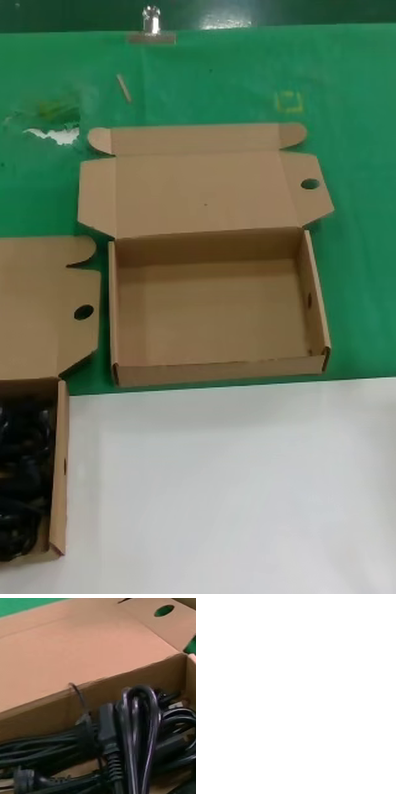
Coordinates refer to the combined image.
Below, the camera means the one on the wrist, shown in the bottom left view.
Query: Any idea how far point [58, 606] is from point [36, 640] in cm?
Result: 9.3 cm
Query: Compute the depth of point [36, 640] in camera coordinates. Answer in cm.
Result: 38.1 cm
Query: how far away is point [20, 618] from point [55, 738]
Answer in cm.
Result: 22.5 cm
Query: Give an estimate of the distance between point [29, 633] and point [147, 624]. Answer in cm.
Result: 14.2 cm
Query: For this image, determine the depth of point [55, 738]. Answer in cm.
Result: 27.9 cm
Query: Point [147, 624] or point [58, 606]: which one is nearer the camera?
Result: Point [147, 624]
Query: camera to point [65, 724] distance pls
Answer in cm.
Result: 30.1 cm
